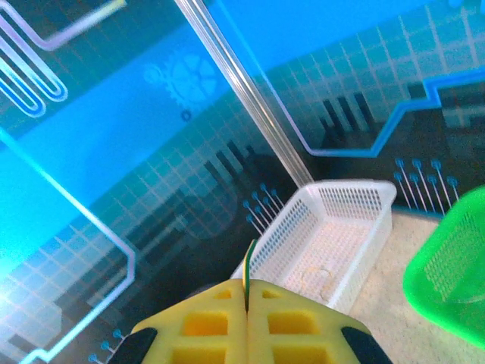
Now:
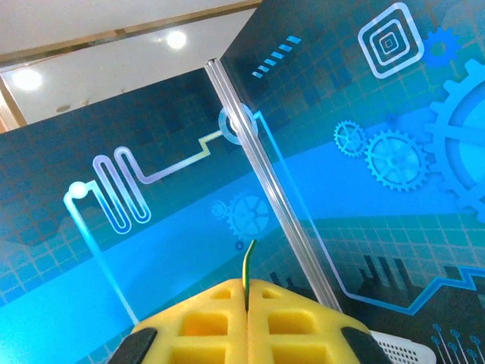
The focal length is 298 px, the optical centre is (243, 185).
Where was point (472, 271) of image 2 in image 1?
[438, 82]
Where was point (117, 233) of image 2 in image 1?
[29, 117]
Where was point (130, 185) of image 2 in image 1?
[27, 53]
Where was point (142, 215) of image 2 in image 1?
[55, 91]
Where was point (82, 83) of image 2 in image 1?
out of view
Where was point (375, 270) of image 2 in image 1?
[336, 115]
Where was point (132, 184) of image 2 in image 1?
[30, 52]
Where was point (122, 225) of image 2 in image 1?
[32, 106]
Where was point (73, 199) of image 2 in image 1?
out of view
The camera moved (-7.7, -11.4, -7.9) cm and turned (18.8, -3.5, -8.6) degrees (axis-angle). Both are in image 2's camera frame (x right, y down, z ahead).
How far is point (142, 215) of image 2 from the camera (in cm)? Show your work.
Same point in image 1: (55, 91)
Lens distortion: small
Without the rotation = (55, 91) rotated by (-18.8, 3.5, 8.6) degrees = (97, 170)
Disparity in x = 97 − 142 = -45 px
Pixels from centre = 97 − 243 = -146 px
Depth = (focal length × move right − pixels from centre × move ahead) ÷ disparity = (298 × (-7.7) − (-146) × (-7.9)) ÷ (-45) = (-2294.6 − 1153.4) ÷ (-45) = -3448 ÷ (-45) = 76.6 cm
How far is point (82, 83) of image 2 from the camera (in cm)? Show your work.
Same point in image 1: out of view, so can't triangulate
Depth ≈ 241.8 cm
